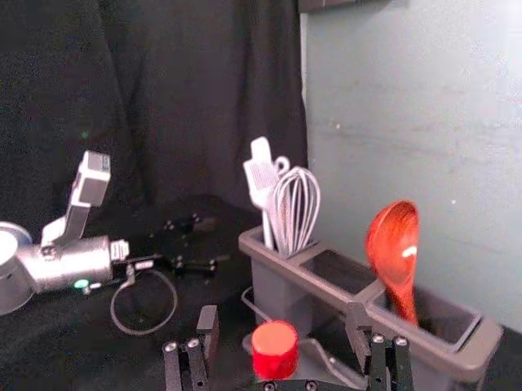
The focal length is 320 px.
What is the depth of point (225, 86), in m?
0.862
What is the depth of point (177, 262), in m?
0.416
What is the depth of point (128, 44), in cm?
70.8
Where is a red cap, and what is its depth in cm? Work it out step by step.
Position in the image: (274, 340)
Endpoints: (253, 351), (297, 348)
Apparent size = sqrt((297 - 253)^2 + (351 - 348)^2) = 44 px
True size: about 2.8 cm
Depth = focal length * true size / apparent size = 320 * 2.8 / 44 = 20.4 cm
